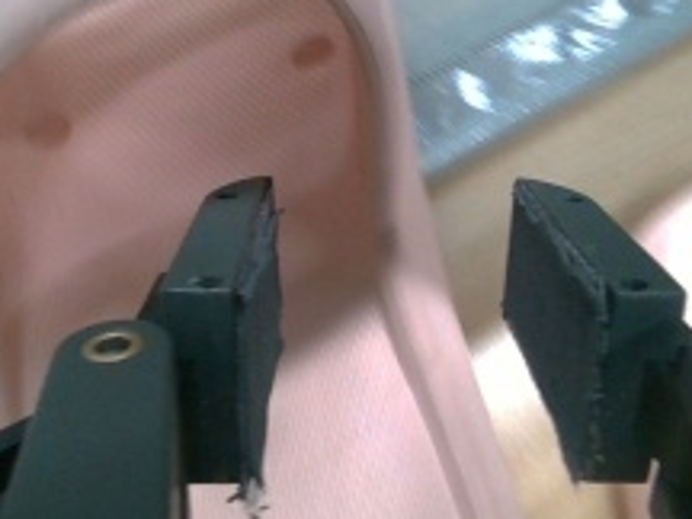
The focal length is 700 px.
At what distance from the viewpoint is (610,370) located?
76 mm

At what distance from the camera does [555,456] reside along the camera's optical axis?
0.153 metres

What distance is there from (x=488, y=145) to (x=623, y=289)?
11.7 cm

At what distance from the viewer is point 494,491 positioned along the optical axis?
0.474 ft

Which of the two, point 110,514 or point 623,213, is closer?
point 110,514

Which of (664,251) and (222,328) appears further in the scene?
(664,251)

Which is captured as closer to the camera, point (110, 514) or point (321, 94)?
point (110, 514)

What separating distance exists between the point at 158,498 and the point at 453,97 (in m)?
0.155

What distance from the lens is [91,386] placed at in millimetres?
69

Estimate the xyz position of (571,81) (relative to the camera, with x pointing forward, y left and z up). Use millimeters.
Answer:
(189, -62, 49)

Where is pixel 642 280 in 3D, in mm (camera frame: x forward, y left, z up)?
(76, -32, -2)

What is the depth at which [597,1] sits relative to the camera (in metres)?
0.201

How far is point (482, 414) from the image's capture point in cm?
15.4

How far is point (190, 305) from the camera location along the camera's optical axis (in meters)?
0.077

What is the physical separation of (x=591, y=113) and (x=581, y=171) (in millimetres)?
19

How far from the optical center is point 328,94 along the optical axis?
0.146 meters

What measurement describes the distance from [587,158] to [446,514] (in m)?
0.099
